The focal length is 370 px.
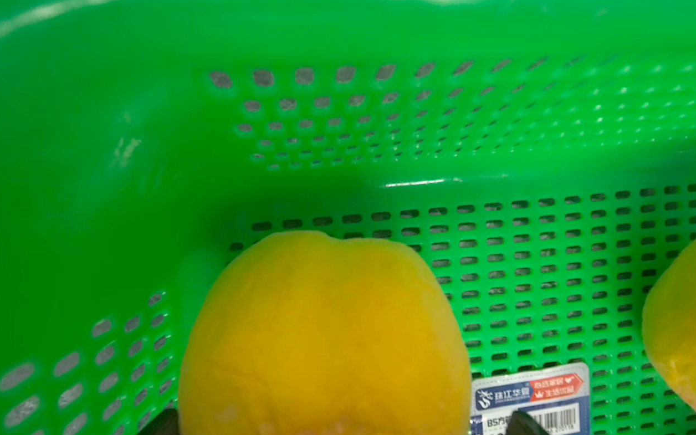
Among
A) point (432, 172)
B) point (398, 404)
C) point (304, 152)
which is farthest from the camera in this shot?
point (432, 172)

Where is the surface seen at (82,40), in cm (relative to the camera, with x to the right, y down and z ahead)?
(-3.4, -2.1, 4.7)

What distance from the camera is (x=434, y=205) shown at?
148 millimetres

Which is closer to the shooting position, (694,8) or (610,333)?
(694,8)

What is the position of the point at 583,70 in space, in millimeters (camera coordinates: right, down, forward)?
(47, -28, 76)

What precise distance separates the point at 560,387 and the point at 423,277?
11.7cm

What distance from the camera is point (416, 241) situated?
14.8cm

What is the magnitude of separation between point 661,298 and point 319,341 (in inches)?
5.68

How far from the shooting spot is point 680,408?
173mm

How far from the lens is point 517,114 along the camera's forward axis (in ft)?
0.325

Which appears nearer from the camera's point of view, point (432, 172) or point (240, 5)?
point (240, 5)

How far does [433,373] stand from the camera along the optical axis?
0.077 meters

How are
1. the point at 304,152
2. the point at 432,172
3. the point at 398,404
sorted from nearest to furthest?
the point at 398,404
the point at 304,152
the point at 432,172

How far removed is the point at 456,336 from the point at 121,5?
0.085 m

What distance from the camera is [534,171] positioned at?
0.496ft

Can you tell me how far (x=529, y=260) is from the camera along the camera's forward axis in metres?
0.156

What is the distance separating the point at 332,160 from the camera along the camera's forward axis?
0.391 feet

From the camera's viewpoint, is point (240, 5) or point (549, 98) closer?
point (240, 5)

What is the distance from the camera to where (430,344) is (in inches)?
3.14

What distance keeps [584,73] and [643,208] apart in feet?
0.398

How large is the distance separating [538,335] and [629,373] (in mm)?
48

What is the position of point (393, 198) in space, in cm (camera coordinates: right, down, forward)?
(1.8, -0.7, 14.5)

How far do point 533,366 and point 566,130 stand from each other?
97mm
